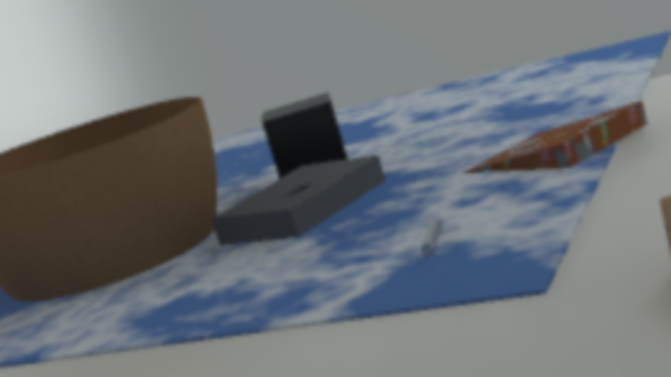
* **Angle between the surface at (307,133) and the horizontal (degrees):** 90
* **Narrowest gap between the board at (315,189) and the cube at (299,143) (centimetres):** 2.4
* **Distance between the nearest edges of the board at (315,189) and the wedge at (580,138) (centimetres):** 4.8
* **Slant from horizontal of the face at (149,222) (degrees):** 75
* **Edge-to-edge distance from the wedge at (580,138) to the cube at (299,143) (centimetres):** 10.0
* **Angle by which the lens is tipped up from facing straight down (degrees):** 78
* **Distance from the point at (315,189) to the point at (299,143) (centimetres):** 9.7
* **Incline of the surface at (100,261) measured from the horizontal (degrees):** 71
